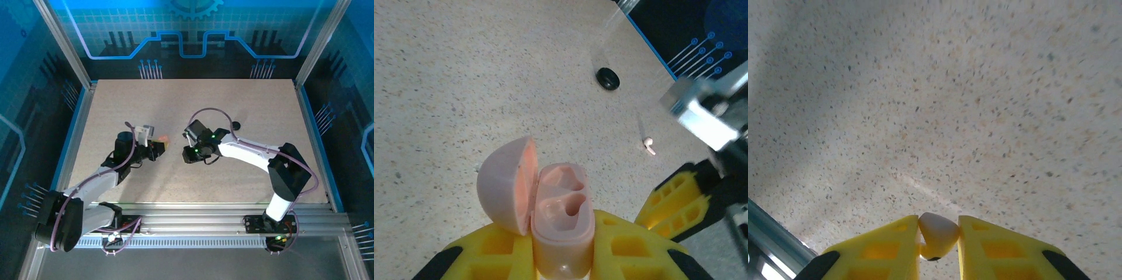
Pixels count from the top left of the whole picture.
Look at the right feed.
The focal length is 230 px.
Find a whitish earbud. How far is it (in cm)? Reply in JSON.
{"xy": [938, 234], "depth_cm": 8.1}
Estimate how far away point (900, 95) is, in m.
0.181
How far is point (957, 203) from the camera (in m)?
0.175
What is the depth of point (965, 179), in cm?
17.0
